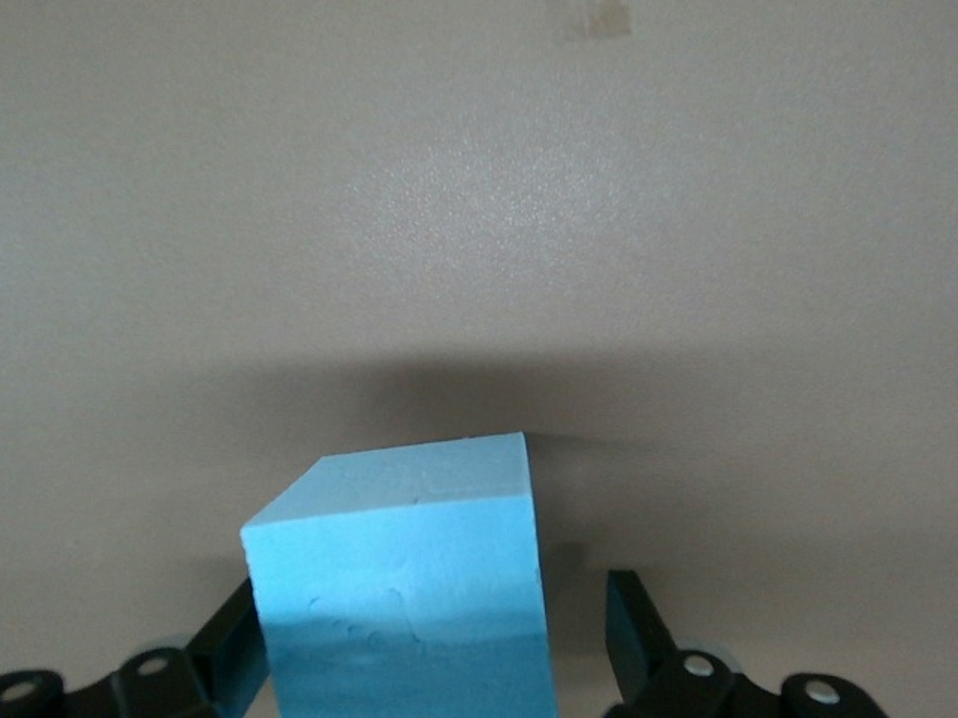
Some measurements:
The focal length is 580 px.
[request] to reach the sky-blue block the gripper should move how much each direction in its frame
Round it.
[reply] That's 0.01 m left, 0.03 m up and 0.04 m back.
